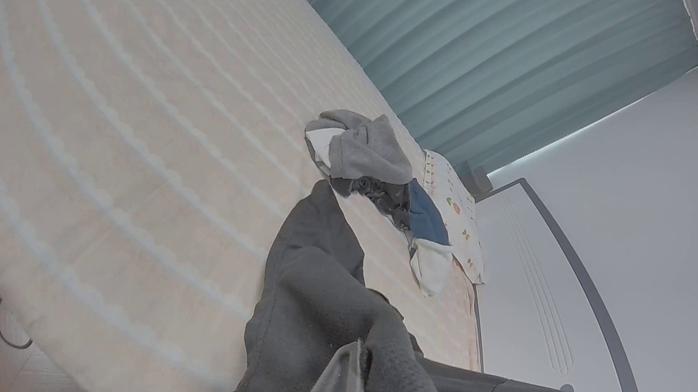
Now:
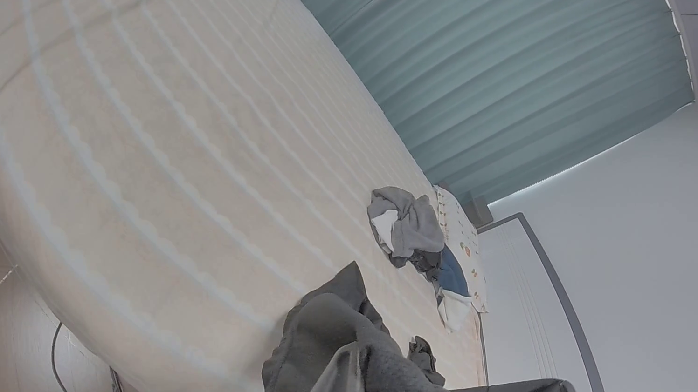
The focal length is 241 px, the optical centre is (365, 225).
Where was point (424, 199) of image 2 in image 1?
[381, 121]
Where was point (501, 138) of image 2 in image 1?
[498, 99]
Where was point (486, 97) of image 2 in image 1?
[477, 54]
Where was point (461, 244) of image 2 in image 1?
[448, 200]
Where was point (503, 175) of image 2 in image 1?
[502, 141]
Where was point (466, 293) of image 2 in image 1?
[445, 242]
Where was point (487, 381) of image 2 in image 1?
[481, 365]
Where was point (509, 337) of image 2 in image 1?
[509, 312]
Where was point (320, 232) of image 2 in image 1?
[214, 121]
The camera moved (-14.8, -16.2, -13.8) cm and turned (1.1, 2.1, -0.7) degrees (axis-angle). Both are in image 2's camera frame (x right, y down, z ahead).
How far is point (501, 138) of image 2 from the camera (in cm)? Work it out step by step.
In image 1: (498, 99)
Lens distortion: too large to triangulate
Depth ≈ 152.2 cm
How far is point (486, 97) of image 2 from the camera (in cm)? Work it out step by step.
In image 1: (477, 54)
Lens distortion: too large to triangulate
Depth ≈ 139.0 cm
